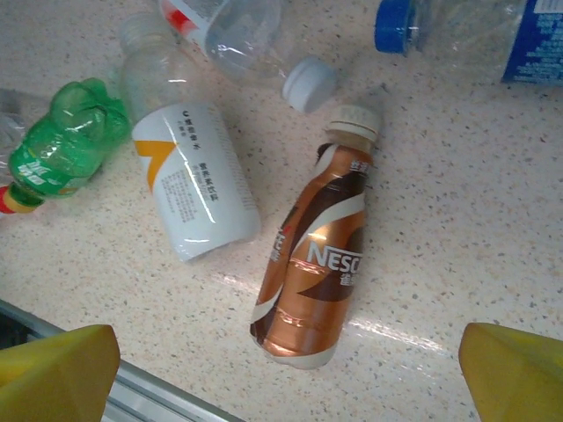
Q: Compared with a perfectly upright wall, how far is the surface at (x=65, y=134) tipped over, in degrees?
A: 63
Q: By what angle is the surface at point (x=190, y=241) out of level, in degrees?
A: 13
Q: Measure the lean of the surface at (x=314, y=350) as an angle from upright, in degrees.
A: 50
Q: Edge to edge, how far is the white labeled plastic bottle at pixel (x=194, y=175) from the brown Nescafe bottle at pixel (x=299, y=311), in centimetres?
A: 1.9
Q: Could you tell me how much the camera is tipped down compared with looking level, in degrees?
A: 66
